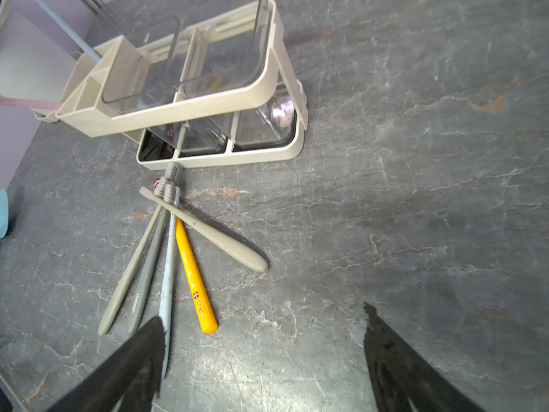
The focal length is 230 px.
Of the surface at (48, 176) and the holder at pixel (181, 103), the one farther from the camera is the surface at (48, 176).
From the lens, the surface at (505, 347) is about 152mm away.
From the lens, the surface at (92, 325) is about 274mm away.
